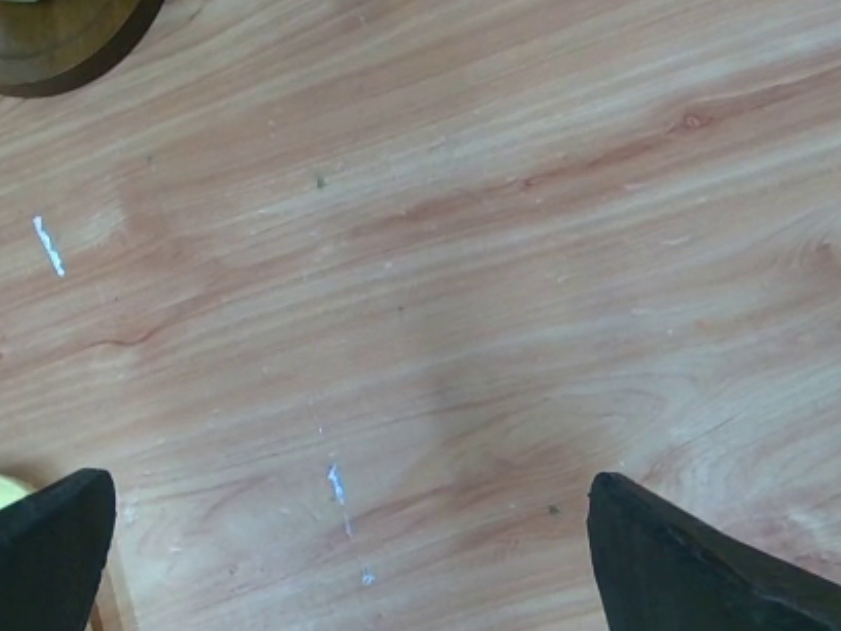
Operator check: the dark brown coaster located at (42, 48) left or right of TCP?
left
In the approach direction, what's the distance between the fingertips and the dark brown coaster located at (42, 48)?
8.0 inches
